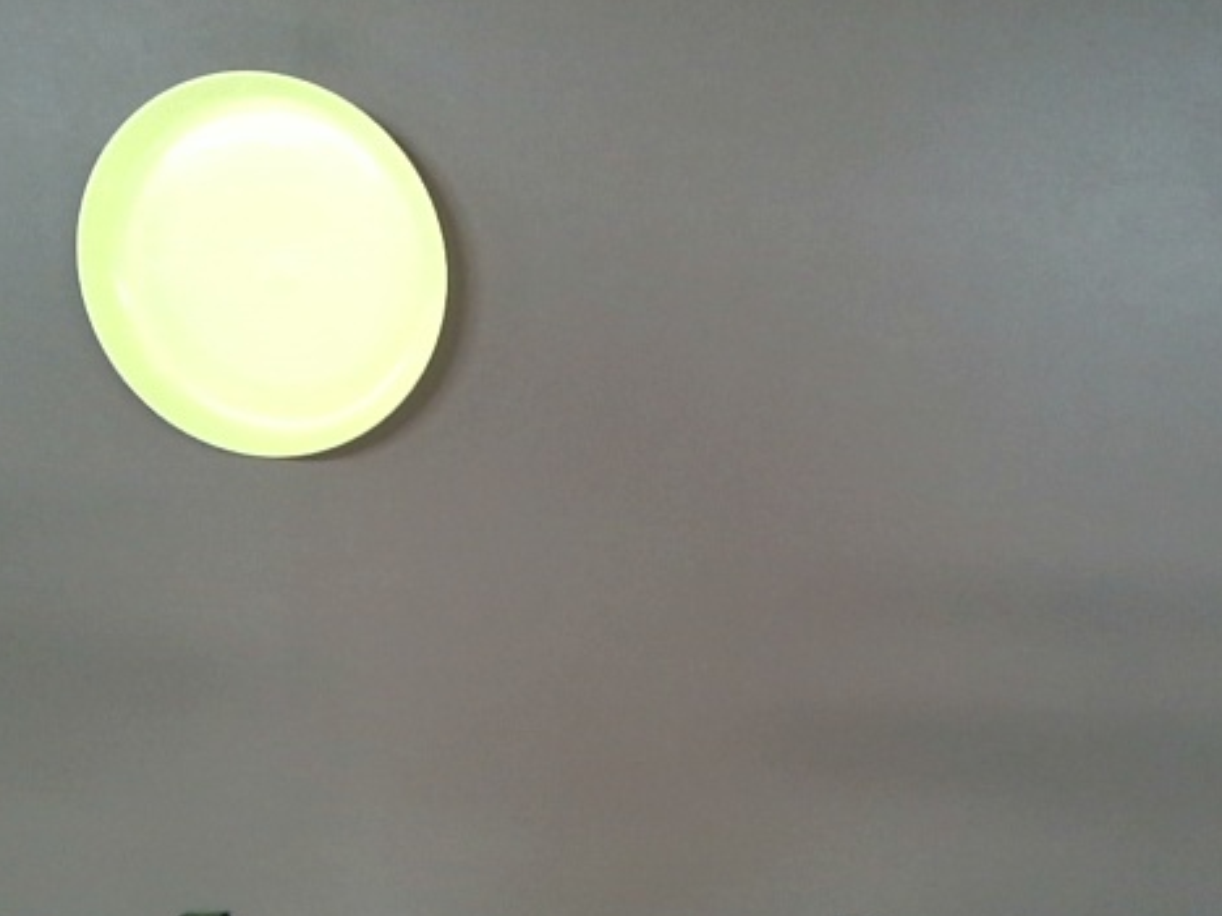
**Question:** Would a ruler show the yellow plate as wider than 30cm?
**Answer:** No

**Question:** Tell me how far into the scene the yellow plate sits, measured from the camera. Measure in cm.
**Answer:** 51.3cm

